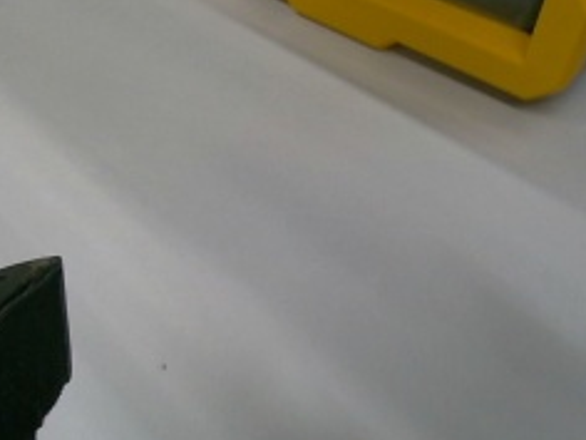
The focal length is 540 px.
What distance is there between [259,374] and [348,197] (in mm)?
72

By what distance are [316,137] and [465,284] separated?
8.1cm

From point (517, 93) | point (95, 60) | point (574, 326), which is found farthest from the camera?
point (95, 60)

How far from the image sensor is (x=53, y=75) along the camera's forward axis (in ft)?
0.811

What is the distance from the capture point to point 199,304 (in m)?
0.177

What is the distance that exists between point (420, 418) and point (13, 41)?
253mm

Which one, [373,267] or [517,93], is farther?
[517,93]

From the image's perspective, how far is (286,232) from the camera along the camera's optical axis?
0.191 meters

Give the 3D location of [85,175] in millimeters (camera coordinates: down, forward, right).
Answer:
(-18, 212, -82)

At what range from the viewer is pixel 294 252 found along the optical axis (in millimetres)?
186

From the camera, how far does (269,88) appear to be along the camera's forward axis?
0.768 ft

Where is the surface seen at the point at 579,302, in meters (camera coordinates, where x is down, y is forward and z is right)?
(0.026, 0.171, 0.090)

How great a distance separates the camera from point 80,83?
9.58 inches

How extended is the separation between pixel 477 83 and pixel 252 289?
0.131 meters

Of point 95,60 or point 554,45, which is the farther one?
point 95,60

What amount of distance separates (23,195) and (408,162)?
0.490ft

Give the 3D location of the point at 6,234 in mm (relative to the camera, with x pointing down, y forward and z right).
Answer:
(6, 197, -107)

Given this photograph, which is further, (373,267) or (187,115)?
(187,115)

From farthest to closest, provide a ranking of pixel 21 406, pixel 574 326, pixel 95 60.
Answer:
pixel 95 60 > pixel 574 326 > pixel 21 406

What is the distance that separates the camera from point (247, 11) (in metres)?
0.266

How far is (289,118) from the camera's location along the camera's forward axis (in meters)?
0.223

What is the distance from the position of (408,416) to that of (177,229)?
0.328 feet

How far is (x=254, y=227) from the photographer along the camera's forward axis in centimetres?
19.3
